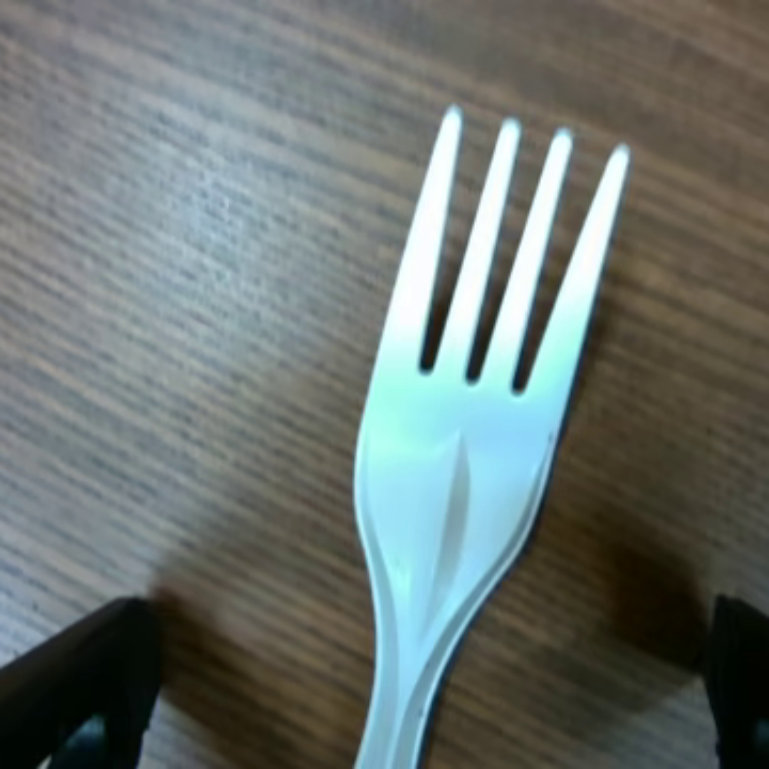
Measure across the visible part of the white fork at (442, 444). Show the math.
Physical size ≈ 2.7 cm
Endpoints: (362, 424), (548, 471)
Size in the image = sqrt((548 - 362)^2 + (471 - 424)^2) = 192 px
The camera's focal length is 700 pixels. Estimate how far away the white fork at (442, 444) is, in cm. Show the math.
Distance = focal length * physical size / size in the image = 700 * 2.7 / 192 = 9.8 cm
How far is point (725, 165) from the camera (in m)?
0.100
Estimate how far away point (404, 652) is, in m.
0.101
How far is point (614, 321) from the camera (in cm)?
10.0
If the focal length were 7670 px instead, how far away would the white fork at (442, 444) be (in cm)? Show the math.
Distance = focal length * physical size / size in the image = 7670 * 2.7 / 192 = 107.9 cm
